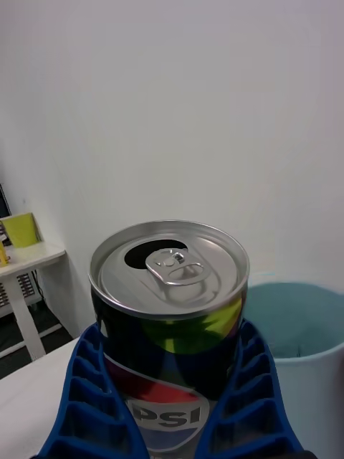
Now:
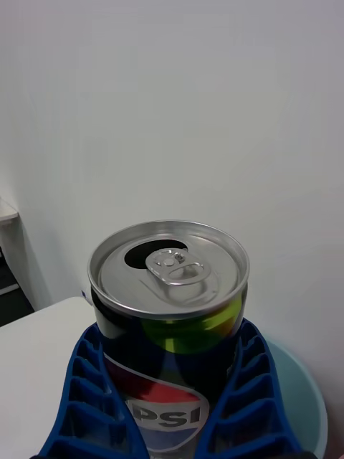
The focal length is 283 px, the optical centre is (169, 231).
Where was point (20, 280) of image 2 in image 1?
[63, 319]
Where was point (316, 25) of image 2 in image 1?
[306, 76]
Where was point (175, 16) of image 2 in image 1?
[213, 79]
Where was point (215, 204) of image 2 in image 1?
[256, 197]
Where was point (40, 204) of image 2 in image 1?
[91, 237]
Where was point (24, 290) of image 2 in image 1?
[68, 327]
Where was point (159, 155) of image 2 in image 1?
[208, 171]
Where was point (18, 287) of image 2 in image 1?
[61, 327]
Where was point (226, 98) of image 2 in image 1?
[256, 124]
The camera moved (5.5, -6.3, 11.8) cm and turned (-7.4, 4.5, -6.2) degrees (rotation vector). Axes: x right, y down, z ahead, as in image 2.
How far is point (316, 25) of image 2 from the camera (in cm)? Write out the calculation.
Match in image 1: (306, 76)
Lens distortion: too large to triangulate
Depth: about 17.8 cm
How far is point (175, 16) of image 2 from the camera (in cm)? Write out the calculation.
Match in image 1: (213, 79)
Lens distortion: too large to triangulate
Depth: about 26.4 cm
